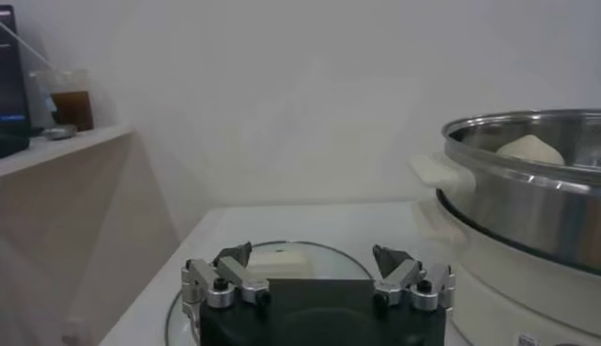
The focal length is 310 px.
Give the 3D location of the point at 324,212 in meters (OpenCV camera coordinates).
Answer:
(0.048, 0.082, 0.666)

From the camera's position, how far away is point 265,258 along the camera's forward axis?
0.387 meters

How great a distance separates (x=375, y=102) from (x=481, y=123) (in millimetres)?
265

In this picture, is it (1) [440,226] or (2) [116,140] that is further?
(2) [116,140]

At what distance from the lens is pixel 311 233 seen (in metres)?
0.591

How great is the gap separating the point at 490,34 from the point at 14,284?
4.428 ft

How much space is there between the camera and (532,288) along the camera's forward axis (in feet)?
0.814

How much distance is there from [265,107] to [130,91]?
302mm

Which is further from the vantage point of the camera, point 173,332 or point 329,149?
point 329,149

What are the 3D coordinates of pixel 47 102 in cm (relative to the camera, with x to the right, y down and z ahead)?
(-51.6, -14.7, 62.0)

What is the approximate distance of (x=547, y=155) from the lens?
1.185 feet

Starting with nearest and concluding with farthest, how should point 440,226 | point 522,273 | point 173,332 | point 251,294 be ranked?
1. point 251,294
2. point 522,273
3. point 440,226
4. point 173,332

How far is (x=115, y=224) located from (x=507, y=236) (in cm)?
84.3

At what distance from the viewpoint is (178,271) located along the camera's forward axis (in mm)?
512

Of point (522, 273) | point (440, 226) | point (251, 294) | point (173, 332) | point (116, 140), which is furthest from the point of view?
point (116, 140)

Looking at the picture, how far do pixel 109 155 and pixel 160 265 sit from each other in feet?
1.016

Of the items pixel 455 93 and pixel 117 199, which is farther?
pixel 117 199

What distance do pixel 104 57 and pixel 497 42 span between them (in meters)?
0.801

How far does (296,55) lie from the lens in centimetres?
62.3

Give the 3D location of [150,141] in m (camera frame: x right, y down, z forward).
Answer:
(-0.347, -0.076, 0.707)

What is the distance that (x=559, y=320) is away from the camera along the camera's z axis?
242mm

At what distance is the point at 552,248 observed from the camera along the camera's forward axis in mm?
228

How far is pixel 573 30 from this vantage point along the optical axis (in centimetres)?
57.2
